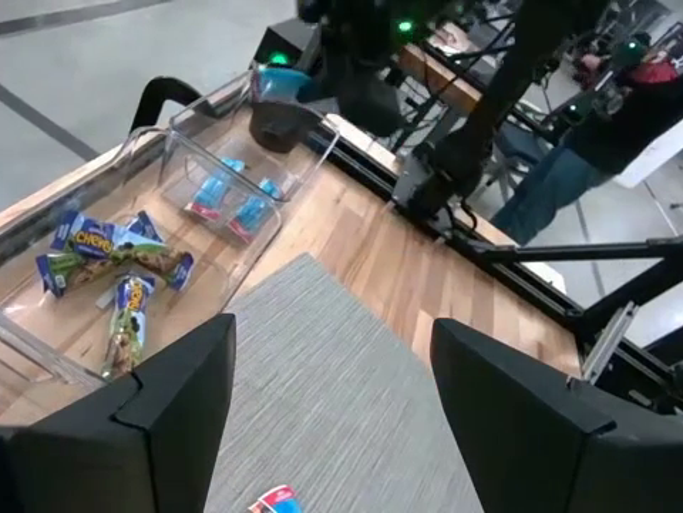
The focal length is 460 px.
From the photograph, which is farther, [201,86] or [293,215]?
[201,86]

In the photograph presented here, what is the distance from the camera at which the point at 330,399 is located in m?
0.489

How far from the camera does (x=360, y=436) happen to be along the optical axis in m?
0.480

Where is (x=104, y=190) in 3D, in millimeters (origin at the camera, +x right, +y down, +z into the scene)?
(-263, -73, 488)

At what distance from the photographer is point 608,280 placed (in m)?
3.034

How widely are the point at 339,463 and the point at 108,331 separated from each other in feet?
0.825

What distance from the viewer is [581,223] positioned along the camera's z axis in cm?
369.3

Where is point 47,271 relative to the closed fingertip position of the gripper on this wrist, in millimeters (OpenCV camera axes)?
(-260, -7, 273)

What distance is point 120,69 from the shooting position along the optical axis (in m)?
2.168

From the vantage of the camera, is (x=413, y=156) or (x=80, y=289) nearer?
(x=80, y=289)

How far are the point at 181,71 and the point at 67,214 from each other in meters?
2.307

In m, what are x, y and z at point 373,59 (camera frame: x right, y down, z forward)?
(0.027, -0.170, 0.402)

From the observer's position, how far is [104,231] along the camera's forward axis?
414 mm

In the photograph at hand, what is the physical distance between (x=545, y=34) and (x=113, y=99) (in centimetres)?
196.7

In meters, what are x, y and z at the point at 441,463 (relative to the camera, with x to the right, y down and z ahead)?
(0.109, 0.229, 0.516)

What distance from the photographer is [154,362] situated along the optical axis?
7.5 centimetres

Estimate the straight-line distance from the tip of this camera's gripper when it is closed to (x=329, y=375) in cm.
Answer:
41.5

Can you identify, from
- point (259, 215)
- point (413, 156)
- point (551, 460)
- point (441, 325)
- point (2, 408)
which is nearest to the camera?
point (551, 460)

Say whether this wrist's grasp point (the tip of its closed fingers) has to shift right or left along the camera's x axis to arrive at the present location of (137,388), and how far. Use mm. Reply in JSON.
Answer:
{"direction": "left", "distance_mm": 31}

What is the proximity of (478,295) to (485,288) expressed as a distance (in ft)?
0.116

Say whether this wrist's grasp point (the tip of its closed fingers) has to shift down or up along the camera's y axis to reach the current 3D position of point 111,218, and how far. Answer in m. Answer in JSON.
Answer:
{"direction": "up", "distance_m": 0.061}

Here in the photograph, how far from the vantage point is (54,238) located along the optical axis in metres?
0.415

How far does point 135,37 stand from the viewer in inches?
95.20

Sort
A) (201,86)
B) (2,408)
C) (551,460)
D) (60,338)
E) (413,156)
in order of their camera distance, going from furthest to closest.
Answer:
1. (201,86)
2. (413,156)
3. (60,338)
4. (2,408)
5. (551,460)

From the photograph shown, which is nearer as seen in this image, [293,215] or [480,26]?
[293,215]

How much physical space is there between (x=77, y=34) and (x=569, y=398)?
8.962 feet

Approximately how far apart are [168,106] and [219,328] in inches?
26.23
